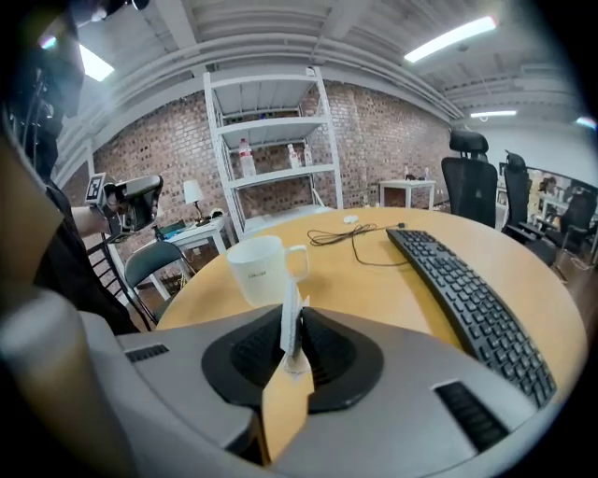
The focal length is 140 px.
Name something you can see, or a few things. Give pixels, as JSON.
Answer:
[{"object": "mug", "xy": [263, 268]}, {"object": "thin white packet", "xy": [289, 303]}]

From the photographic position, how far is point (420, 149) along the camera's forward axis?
1.893 metres

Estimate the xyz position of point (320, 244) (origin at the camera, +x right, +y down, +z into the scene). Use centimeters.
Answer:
(6.1, 1.7, 39.1)

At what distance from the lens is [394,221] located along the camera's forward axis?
44.7cm

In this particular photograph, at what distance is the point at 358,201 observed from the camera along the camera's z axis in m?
1.937

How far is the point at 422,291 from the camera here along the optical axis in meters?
0.174

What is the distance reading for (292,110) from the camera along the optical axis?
1.286 m

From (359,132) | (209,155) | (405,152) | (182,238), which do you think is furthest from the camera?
(405,152)

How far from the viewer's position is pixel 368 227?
1.442 feet

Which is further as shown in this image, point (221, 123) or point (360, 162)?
point (360, 162)

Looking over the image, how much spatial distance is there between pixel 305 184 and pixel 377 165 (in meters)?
1.161

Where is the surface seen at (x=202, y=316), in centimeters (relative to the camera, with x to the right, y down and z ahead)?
(-17.8, 14.5, 21.0)

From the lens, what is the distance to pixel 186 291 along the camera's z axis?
0.284 m

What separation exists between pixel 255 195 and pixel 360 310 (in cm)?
162.9

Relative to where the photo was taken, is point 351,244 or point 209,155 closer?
point 351,244

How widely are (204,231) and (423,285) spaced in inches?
45.45

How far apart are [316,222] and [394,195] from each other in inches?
88.15

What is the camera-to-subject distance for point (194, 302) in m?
0.246
